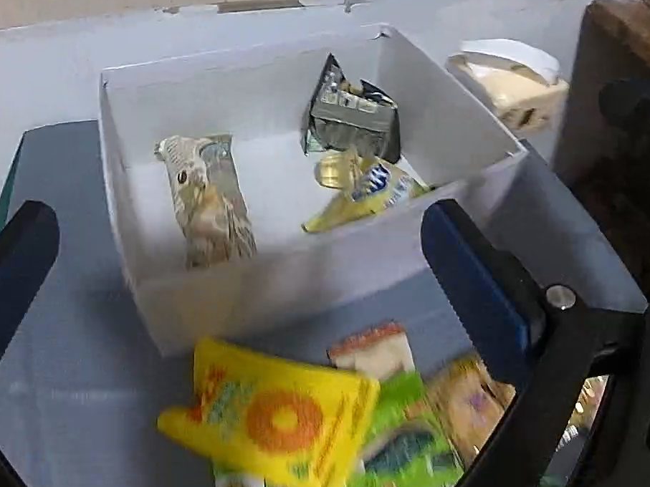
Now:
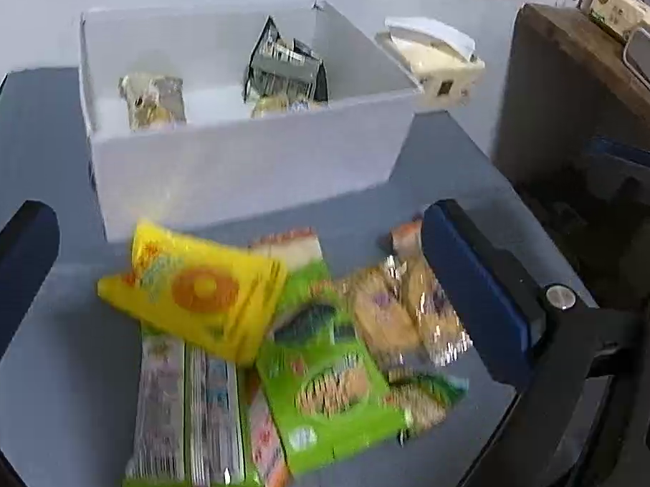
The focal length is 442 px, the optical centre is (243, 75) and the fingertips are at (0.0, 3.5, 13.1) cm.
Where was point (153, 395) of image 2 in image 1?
out of view
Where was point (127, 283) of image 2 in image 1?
[193, 418]
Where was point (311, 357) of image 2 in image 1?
out of view
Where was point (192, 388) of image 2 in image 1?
out of view
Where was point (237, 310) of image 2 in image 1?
[323, 443]
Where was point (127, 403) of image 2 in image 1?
out of view
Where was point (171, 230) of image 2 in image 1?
[237, 346]
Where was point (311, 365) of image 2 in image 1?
out of view
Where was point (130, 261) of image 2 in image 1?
[192, 387]
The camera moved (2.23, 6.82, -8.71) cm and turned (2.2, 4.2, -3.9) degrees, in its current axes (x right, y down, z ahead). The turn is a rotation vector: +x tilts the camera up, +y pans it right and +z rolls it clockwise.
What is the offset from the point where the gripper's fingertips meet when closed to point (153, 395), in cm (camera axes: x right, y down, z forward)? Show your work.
In image 1: out of view, so can't triangulate
Estimated depth ≈ 21.7 cm
Right of the camera ≈ -5.6 cm
Down from the camera ≈ 19.9 cm
Offset = (right, down, depth) - fingertips = (-5.6, 19.9, 21.7) - (0.0, 3.5, 13.1) = (-5.6, 16.4, 8.6) cm
Between the fingers? no
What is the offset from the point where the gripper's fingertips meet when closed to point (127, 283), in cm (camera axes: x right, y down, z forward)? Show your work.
In image 1: (193, 418)
Lens distortion: too large to triangulate
Estimated depth ≈ 29.0 cm
Right of the camera ≈ -8.5 cm
Down from the camera ≈ 15.3 cm
Offset = (right, down, depth) - fingertips = (-8.5, 15.3, 29.0) - (0.0, 3.5, 13.1) = (-8.5, 11.8, 15.9) cm
Between the fingers? no
